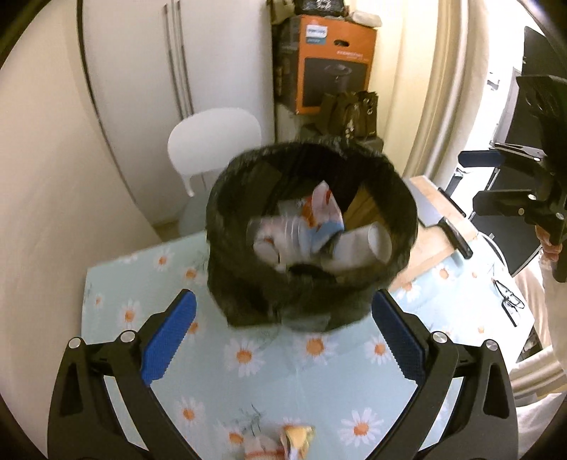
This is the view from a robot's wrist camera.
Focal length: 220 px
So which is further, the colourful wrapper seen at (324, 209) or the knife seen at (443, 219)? the knife
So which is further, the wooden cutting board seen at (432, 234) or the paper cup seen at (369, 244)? the wooden cutting board
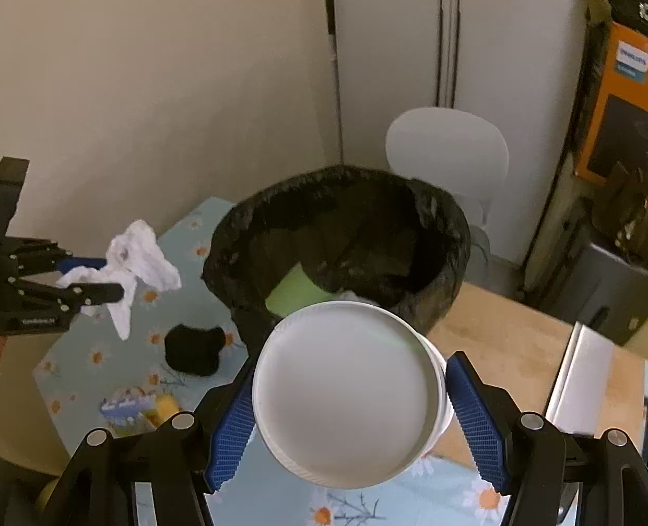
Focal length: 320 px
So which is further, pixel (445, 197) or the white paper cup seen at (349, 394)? pixel (445, 197)
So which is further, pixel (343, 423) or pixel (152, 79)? pixel (152, 79)
